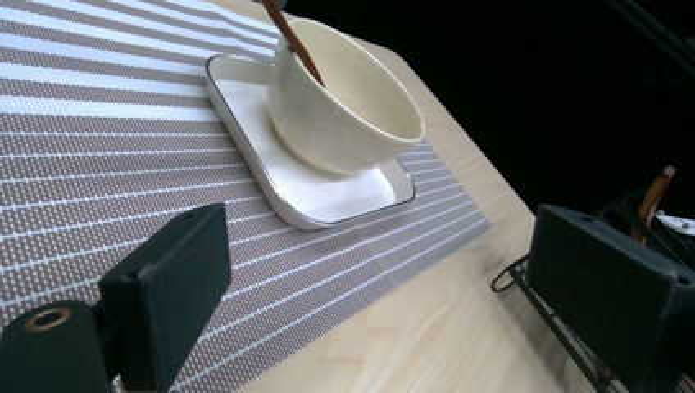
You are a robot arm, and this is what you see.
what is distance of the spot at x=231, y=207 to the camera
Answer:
about 8.0 in
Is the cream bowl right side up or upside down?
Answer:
Right side up
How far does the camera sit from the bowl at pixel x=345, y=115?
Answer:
about 8.1 in
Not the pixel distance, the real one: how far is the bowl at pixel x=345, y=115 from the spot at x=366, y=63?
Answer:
about 4.5 in
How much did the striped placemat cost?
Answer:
I can't tell the placemat's price from the photo.
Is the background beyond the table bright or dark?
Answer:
Very dark, almost black
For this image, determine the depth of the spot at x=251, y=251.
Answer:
about 7.6 in
